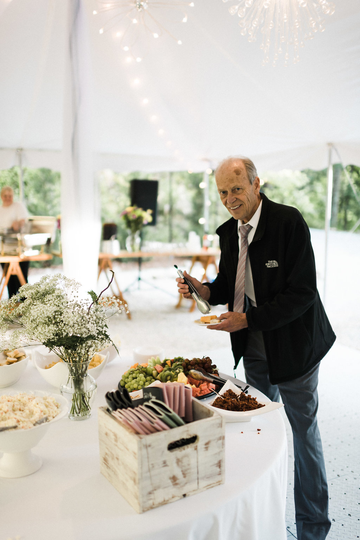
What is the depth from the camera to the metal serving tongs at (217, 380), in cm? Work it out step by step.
Opposite edges: (189, 370), (247, 390)
True size parallel to the image plane: about 21.4 cm
Apparent size = sqrt((247 - 189)^2 + (390 - 370)^2) = 61 px
Focal length: about 400 px
Depth = focal length * true size / apparent size = 400 * 21.4 / 61 = 140.3 cm
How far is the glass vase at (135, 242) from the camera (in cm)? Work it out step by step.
Opposite edges: (137, 231), (137, 251)
True size parallel to the image plane: about 31.4 cm
Apparent size = 251 - 231 = 20 px
Depth = focal length * true size / apparent size = 400 * 31.4 / 20 = 628.0 cm
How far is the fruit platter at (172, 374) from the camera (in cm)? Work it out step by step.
Opposite edges: (119, 383), (218, 385)
True size parallel to the image plane: about 34.8 cm
Apparent size = sqrt((218 - 119)^2 + (385 - 383)^2) = 99 px
Depth = focal length * true size / apparent size = 400 * 34.8 / 99 = 140.6 cm
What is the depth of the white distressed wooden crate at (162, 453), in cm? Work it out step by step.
Opposite edges: (99, 454), (224, 454)
True size parallel to the image plane: about 27.1 cm
Apparent size = 224 - 99 = 125 px
Depth = focal length * true size / apparent size = 400 * 27.1 / 125 = 86.7 cm
